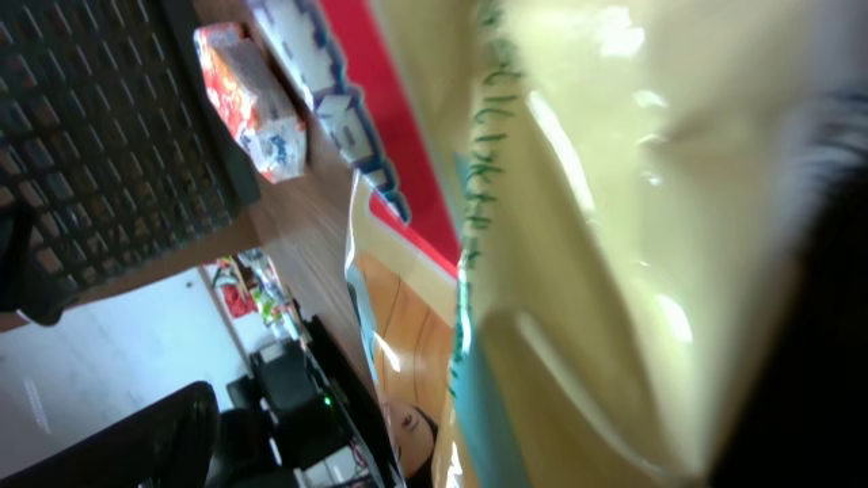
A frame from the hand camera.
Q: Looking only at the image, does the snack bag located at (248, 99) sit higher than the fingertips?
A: Yes.
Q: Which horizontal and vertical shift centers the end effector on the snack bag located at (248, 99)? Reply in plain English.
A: 99 mm to the left and 43 mm up to line up with the snack bag located at (248, 99).
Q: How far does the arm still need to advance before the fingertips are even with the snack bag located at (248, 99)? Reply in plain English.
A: 175 mm more.
